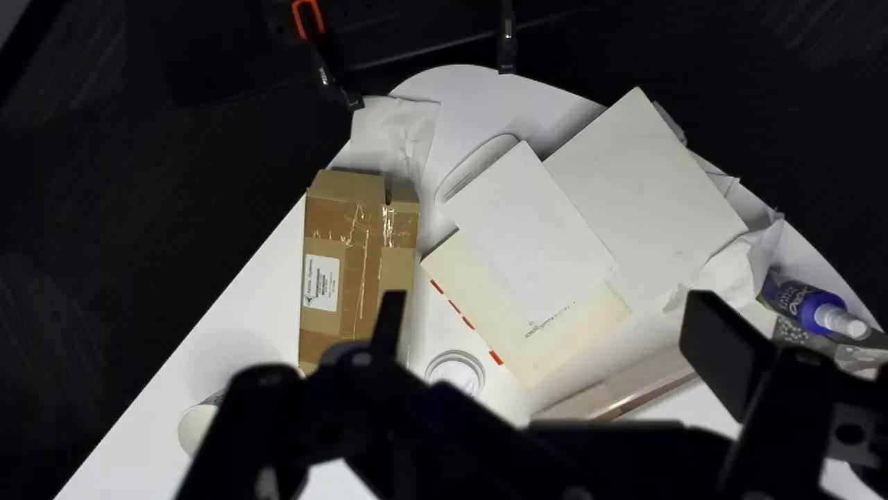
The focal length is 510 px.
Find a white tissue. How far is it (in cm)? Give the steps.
Pixel: (393, 126)
Edges: (351, 124), (431, 145)
Apparent size = √((431 - 351)² + (145 - 124)²) = 83 px
True size ≈ 11.2 cm
Distance = focal length · true size / apparent size = 510 · 11.2 / 83 = 68.8 cm
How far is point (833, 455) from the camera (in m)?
0.116
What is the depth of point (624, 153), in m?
0.659
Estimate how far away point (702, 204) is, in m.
0.663
